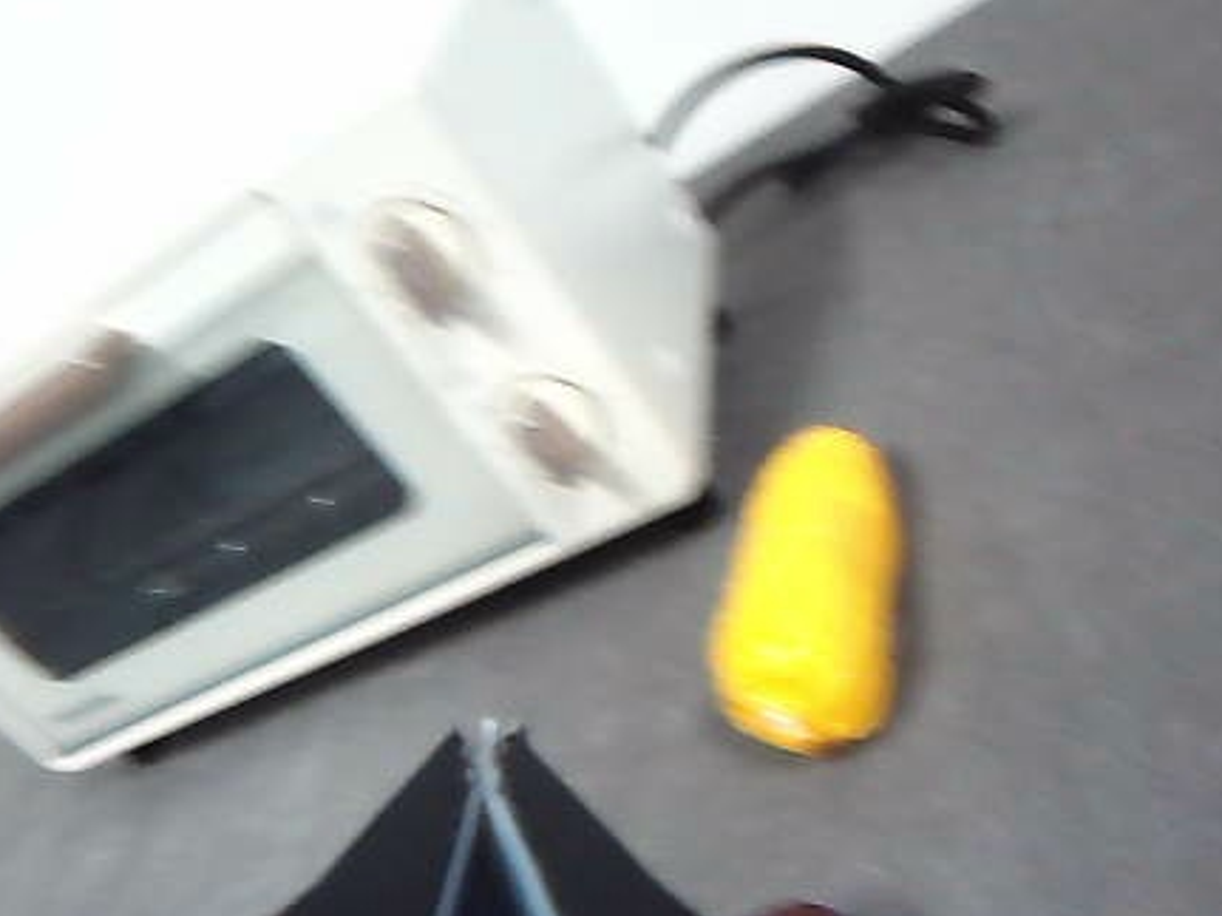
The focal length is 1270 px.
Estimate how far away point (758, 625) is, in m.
0.37
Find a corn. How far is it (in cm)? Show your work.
Location: (800, 633)
Edges: (728, 584), (897, 594)
Span in pixels = sqrt((897 - 728)^2 + (594 - 584)^2) = 169 px
True span: about 5.1 cm
Distance from the camera = focal length * true span / span in pixels = 1270 * 5.1 / 169 = 38.3 cm
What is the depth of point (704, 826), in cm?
38.0
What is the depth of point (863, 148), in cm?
67.2
